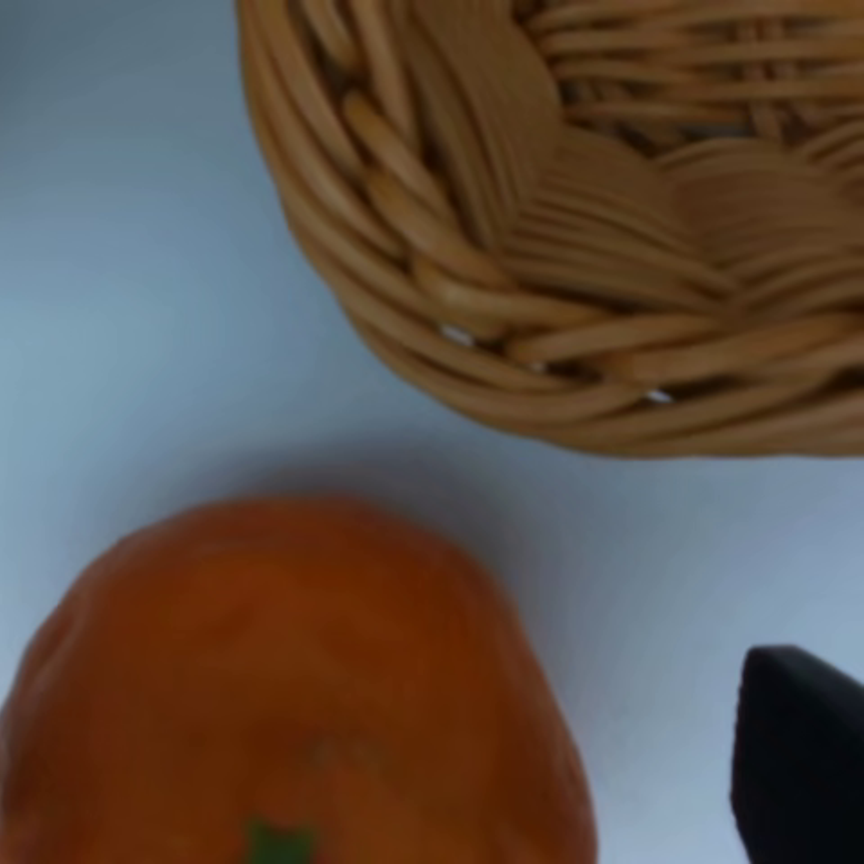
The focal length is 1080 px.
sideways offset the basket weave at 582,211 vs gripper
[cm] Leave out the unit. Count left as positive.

-2.6

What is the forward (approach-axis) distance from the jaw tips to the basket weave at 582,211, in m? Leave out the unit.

0.015

